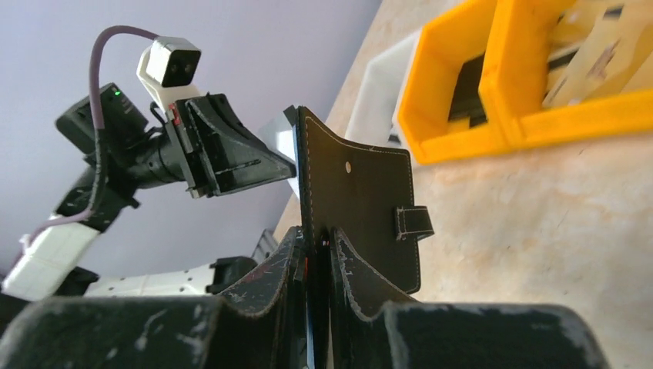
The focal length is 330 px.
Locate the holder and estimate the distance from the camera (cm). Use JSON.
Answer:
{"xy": [355, 184], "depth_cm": 18.1}

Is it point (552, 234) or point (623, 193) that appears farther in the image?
point (552, 234)

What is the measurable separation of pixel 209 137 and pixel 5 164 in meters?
0.595

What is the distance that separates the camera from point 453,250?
1.177ft

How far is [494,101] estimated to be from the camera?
0.300 metres

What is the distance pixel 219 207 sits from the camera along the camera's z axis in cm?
81.5

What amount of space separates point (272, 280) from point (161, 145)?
0.322 metres

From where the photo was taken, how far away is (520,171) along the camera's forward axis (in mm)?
329

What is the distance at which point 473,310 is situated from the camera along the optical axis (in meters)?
0.033

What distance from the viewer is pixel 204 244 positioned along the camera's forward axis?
82.2cm

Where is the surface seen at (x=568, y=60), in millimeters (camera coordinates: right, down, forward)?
(230, -120, 312)

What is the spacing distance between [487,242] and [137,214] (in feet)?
2.367

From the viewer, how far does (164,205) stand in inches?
30.12

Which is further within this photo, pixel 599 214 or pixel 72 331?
pixel 599 214

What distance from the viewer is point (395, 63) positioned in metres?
0.505

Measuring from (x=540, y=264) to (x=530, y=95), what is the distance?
157 millimetres

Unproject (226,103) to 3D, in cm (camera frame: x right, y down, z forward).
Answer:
(-10.7, -8.9, 35.5)

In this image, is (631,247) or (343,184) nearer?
(343,184)
